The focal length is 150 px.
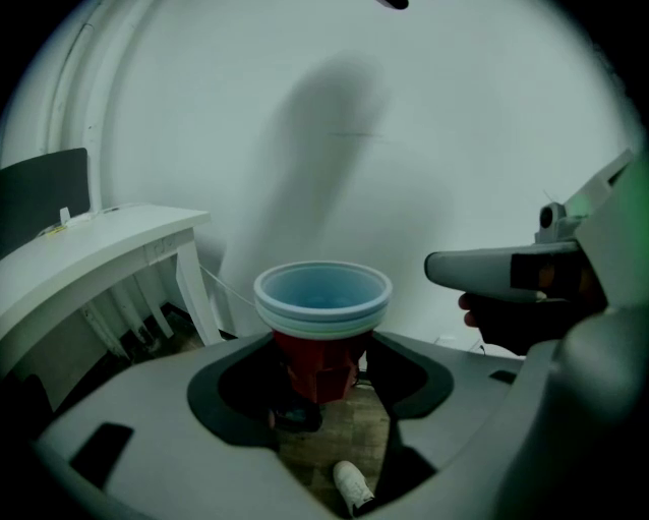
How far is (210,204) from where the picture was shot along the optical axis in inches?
16.28

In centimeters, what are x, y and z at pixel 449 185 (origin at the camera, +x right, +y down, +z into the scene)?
(30.5, -18.3, 29.3)

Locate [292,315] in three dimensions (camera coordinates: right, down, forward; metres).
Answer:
(-0.012, 0.021, 0.055)

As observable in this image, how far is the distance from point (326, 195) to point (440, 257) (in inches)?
12.56

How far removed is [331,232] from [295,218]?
4.03 inches

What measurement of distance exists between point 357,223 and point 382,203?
8.0 cm

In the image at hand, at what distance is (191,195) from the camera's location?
16.11 inches

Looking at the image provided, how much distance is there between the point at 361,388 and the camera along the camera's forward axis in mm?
648

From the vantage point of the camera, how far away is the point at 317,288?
100 mm

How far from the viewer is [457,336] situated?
0.490 m

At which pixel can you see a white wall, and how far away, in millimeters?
(335, 121), 284 millimeters

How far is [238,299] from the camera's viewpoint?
569 millimetres

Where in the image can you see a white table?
(101, 243)

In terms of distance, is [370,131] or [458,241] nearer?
[370,131]

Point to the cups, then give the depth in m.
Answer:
[321, 304], 0.100 m

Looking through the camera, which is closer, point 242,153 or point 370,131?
point 370,131

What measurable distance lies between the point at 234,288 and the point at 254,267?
15.6 centimetres

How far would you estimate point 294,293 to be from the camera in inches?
3.80

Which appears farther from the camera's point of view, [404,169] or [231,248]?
[231,248]

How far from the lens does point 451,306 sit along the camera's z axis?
1.427ft
